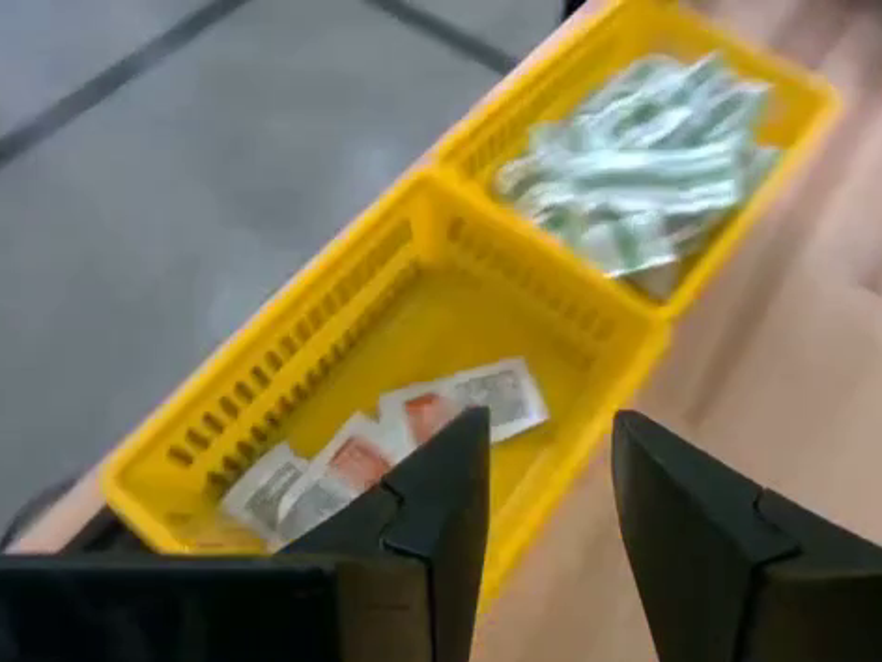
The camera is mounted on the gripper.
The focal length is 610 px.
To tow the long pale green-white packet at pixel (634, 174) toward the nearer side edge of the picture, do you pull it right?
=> yes
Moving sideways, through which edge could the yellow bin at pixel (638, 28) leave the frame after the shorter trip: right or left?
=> right
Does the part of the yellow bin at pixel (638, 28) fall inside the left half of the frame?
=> no
